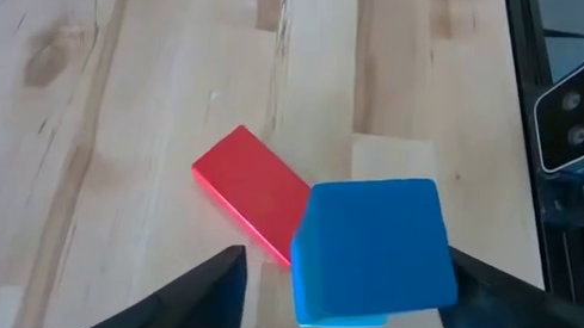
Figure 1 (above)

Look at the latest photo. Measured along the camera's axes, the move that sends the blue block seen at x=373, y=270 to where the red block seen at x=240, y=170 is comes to 4.3 centimetres to the left, 2.7 centimetres up and 8.5 centimetres forward.
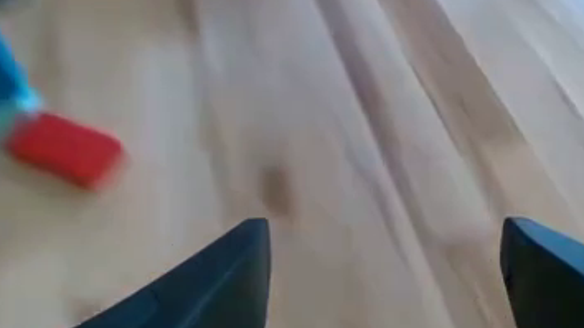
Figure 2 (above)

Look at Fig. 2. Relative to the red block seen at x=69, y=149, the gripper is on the right.
